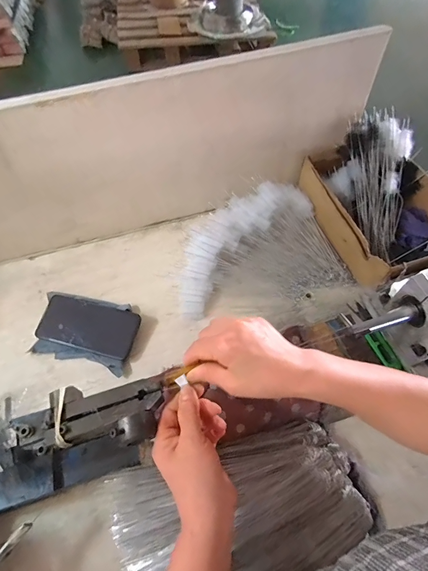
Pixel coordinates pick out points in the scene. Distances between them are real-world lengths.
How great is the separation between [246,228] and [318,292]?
173mm

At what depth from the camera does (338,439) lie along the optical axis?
1.515 feet

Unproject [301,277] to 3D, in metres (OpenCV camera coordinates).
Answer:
(0.157, -0.015, 0.594)

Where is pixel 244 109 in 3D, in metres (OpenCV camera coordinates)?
(0.051, -0.296, 0.557)

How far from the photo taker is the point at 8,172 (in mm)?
507

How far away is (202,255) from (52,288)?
28.5 cm

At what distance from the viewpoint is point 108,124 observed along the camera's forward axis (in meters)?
0.472

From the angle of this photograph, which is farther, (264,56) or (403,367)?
(264,56)

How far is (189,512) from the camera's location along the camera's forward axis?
0.287 meters

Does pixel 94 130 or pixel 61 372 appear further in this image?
pixel 61 372

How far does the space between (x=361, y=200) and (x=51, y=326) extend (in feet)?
1.907

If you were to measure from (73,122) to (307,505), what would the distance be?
578mm

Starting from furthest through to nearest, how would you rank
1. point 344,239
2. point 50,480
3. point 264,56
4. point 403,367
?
point 344,239, point 264,56, point 403,367, point 50,480

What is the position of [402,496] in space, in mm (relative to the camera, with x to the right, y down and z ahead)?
(239, 268, 422)

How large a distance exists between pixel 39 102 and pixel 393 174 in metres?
0.563

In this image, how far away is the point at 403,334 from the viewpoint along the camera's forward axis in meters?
0.438

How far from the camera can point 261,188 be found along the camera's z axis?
635 millimetres

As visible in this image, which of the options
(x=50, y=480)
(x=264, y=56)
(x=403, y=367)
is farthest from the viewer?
(x=264, y=56)

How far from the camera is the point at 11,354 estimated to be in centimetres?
54.0

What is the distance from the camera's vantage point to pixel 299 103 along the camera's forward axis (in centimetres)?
57.6

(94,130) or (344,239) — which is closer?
(94,130)

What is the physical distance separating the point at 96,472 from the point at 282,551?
24.0cm

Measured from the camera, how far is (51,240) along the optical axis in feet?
2.091
